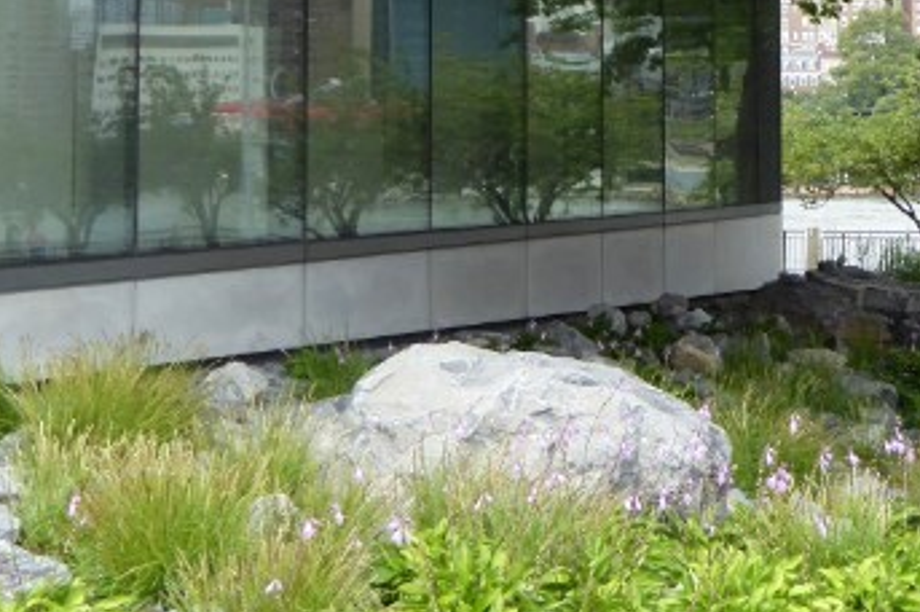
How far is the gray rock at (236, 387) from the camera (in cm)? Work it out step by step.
Edges: (200, 387), (272, 387)
True size: about 34.7 cm
Apparent size = 272 - 200 = 72 px
Focal length: about 1780 px
Depth = focal length * true size / apparent size = 1780 * 34.7 / 72 = 857.9 cm
